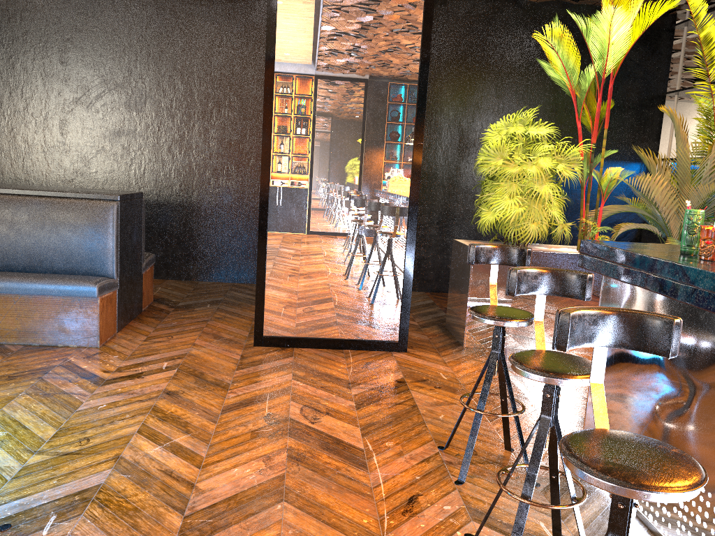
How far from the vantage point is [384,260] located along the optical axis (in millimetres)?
4999

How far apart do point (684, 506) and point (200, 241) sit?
618 cm

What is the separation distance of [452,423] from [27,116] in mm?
6226

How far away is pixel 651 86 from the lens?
304 inches

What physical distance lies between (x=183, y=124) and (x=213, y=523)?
5762mm

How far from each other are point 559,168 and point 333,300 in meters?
2.13

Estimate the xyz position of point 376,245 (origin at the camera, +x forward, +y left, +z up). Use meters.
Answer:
(4.97, -0.15, 0.18)

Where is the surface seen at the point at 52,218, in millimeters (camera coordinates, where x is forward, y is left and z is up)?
(4846, 2391, 391)

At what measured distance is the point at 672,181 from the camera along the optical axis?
5.75m

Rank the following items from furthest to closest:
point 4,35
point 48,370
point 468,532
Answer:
1. point 4,35
2. point 48,370
3. point 468,532

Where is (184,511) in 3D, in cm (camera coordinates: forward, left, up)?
(256, 71, -101)

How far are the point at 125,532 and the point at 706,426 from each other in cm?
224

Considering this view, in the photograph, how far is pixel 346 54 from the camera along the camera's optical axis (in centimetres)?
473

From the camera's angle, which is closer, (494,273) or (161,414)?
(494,273)

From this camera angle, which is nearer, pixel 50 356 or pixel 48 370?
pixel 48 370

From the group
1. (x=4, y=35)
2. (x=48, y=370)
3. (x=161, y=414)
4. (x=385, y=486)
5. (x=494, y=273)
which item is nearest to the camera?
(x=385, y=486)

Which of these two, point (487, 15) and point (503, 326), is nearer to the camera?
point (503, 326)

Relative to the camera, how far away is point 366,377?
441 cm

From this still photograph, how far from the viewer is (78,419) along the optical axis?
338cm

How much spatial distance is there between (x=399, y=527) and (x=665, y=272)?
148cm

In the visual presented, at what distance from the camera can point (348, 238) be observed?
16.2 ft

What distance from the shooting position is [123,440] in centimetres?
317

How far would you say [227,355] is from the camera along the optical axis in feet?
15.4
